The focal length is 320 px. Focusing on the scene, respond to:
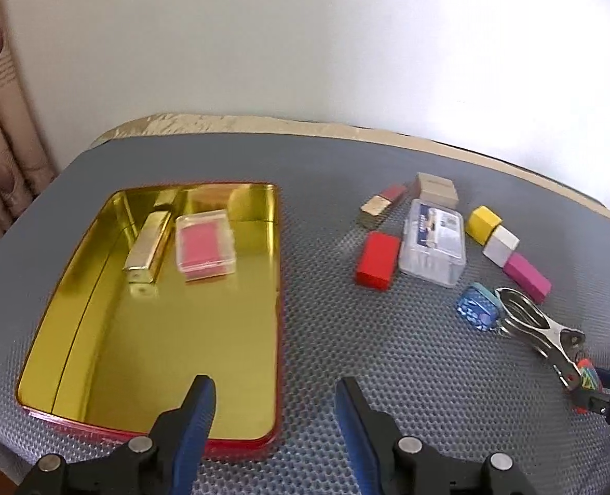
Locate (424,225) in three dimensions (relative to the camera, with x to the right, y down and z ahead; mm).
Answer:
(122, -25, 309)

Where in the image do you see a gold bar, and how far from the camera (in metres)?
[147,246], 0.281 metres

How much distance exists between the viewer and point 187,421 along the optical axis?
3.01 inches

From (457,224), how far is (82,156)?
0.62 meters

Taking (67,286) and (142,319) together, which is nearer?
(67,286)

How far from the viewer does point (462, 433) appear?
198 millimetres

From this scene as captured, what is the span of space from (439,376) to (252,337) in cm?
16.1

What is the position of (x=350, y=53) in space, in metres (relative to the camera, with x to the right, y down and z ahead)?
(0.085, -0.344, 0.482)

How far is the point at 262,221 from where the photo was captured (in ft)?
1.12

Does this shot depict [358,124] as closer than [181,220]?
No

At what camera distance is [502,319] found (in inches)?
10.76

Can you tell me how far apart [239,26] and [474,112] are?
0.45 meters

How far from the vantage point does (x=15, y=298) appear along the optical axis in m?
0.25

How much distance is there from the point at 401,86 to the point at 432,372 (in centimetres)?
49.0

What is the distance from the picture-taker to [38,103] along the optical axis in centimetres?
51.7

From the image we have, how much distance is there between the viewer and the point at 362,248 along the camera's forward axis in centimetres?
33.5

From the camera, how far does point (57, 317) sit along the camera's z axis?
192mm

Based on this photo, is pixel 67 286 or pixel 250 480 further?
pixel 67 286
